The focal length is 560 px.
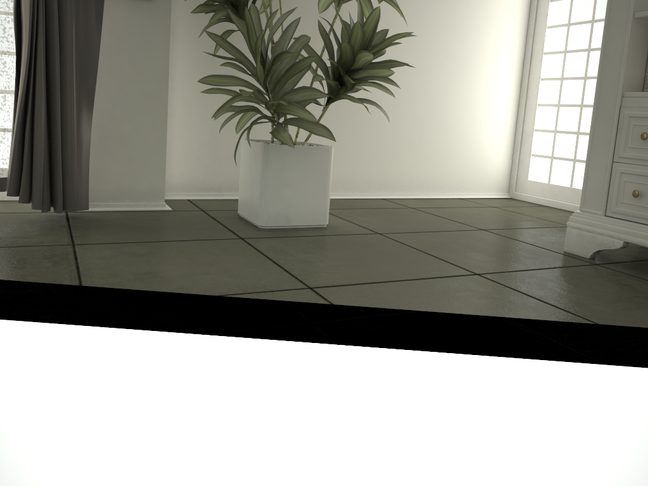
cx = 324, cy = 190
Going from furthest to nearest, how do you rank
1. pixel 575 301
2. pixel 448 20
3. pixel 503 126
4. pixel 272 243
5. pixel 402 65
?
pixel 503 126, pixel 448 20, pixel 402 65, pixel 272 243, pixel 575 301

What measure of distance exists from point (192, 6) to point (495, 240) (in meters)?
1.86

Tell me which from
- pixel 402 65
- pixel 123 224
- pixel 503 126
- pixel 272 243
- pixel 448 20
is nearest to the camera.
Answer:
pixel 272 243

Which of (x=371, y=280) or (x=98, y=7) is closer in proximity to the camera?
(x=371, y=280)

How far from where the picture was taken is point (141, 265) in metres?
1.68

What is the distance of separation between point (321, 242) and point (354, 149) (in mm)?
1298

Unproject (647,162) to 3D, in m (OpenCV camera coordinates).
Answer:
(1.18, -0.10, 2.03)

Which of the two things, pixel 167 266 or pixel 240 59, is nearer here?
pixel 167 266

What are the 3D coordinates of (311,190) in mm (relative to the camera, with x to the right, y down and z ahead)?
(-53, 3, 2395)

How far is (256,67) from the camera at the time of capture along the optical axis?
2.07 m

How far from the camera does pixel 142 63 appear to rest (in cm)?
247

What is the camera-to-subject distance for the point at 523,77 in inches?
152

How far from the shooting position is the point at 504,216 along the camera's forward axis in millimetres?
3129

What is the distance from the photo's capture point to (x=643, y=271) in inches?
81.1

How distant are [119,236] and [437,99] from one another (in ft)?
7.43

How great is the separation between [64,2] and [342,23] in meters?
1.07

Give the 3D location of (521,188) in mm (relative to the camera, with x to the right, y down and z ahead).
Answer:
(1372, -13, 3877)

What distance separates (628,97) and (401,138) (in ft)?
5.07

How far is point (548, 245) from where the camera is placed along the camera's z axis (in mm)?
2415

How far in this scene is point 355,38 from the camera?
2.25 metres

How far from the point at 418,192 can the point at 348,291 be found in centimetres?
213

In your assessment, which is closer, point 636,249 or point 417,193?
point 636,249

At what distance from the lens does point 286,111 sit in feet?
7.14
